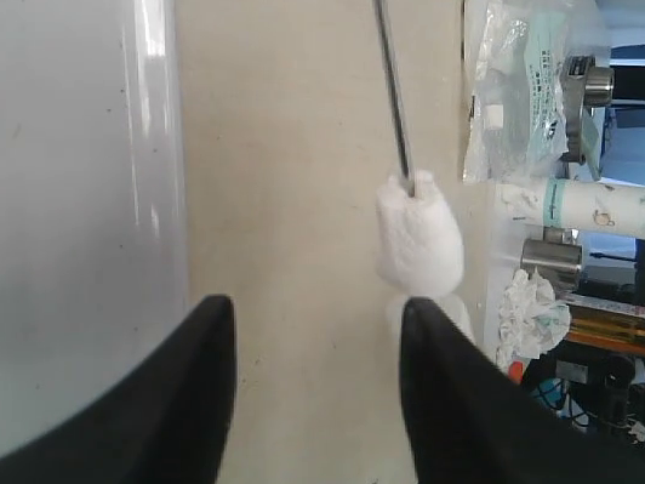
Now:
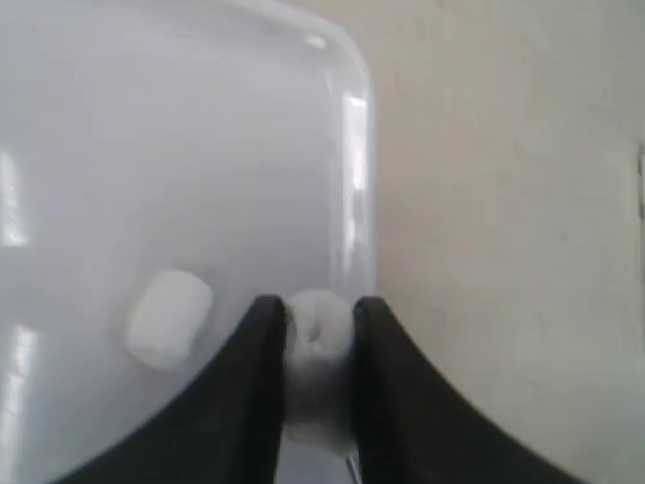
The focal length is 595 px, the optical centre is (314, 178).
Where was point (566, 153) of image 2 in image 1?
out of view
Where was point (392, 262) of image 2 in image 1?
[202, 93]
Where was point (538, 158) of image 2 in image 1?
out of view
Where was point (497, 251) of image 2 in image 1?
[319, 85]
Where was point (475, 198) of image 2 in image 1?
[295, 29]
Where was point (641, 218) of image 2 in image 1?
[461, 58]
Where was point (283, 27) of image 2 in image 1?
out of view
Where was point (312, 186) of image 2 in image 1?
[95, 3]
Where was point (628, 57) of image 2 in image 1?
out of view
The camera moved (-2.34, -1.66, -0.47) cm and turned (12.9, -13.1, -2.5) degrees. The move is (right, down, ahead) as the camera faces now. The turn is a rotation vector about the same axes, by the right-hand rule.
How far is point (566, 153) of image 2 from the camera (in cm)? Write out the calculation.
Match in image 1: out of view, so can't triangulate
Depth ≈ 43.5 cm
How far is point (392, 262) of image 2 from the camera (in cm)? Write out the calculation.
Match in image 1: (202, 93)
Lens distortion: small
Corrected for the turn = (202, 93) rotated by (-12.9, 13.1, 2.5) degrees = (341, 227)
Disparity in x = 341 - 392 = -51 px
Pixels from centre = 341 - 314 = 27 px
Depth = (focal length × move right - pixels from centre × move ahead) / disparity = (595 × (-2.34) - 27 × (-0.47)) / (-51) = (-1392.3 - (-12.69)) / (-51) = -1379.61 / (-51) = 27.1 cm
